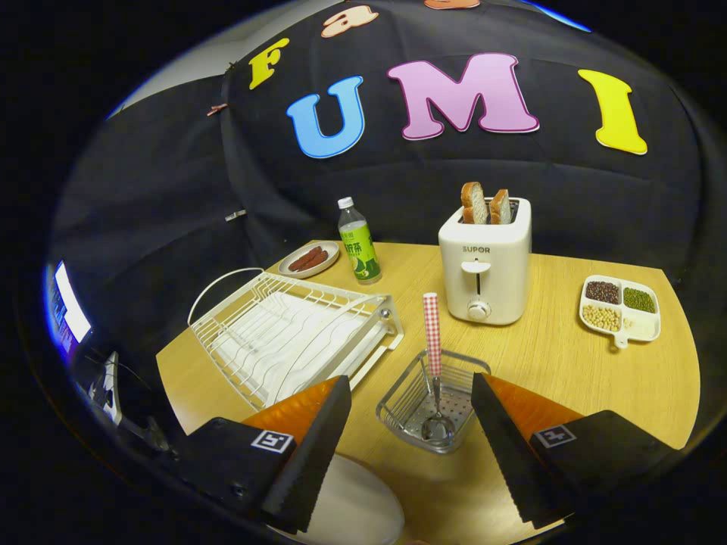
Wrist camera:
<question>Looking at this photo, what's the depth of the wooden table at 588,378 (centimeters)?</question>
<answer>17.4 cm.</answer>
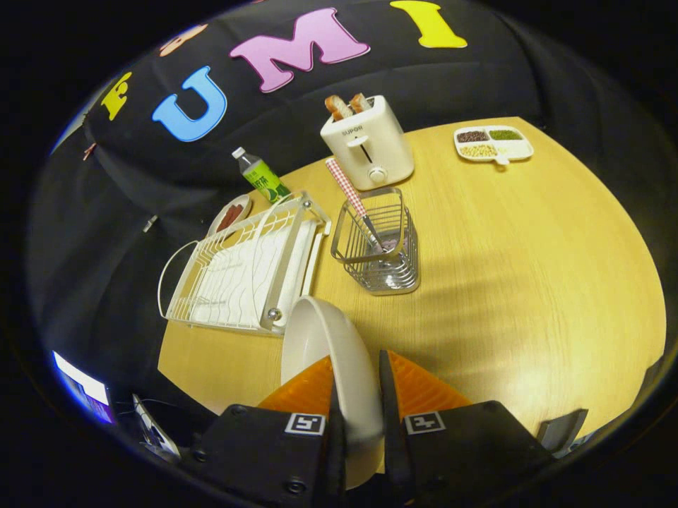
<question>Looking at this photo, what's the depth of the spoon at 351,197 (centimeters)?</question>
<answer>25.4 cm.</answer>
